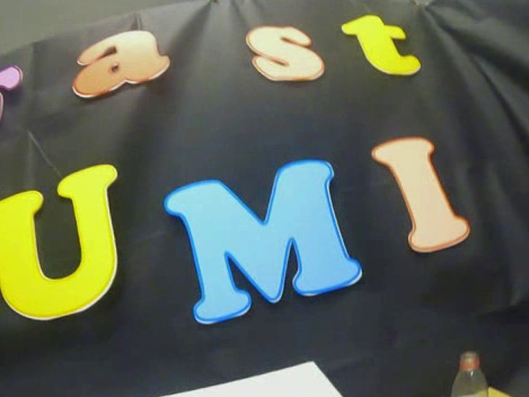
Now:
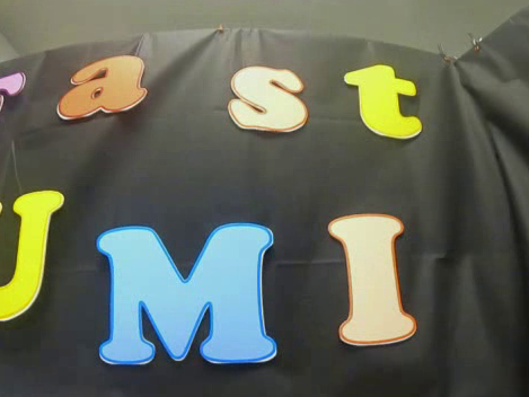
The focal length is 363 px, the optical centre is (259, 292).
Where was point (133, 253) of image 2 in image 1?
[206, 207]
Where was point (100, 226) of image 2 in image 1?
[162, 190]
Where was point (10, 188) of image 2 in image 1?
[45, 176]
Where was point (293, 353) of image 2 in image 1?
[375, 271]
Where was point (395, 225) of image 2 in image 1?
[426, 145]
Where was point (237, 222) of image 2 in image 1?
[296, 161]
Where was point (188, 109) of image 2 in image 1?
[215, 70]
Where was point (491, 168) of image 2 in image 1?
[485, 90]
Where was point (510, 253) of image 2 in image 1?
[522, 159]
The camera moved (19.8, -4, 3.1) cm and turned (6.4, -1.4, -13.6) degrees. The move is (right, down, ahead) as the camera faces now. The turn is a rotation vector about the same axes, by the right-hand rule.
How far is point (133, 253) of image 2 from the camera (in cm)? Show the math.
Match in image 1: (206, 207)
Lens distortion: too large to triangulate
Depth by eye ≈ 67.8 cm
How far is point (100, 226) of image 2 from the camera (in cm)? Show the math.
Match in image 1: (162, 190)
Lens distortion: too large to triangulate
Depth by eye ≈ 67.2 cm
